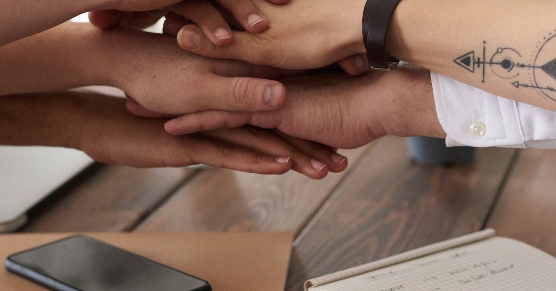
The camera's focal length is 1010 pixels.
Q1. How much distance separates the camera from the notebook page near (402, 257)? [cm] No need to be exact.
A1. 84

